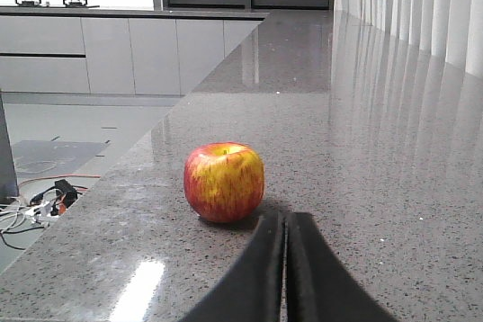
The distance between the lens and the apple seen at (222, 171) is 14.8 in.
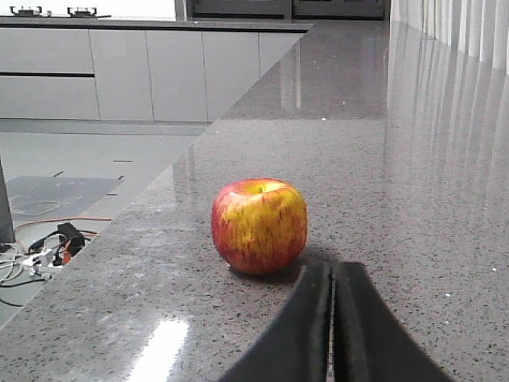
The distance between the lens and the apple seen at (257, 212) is 14.8 in.
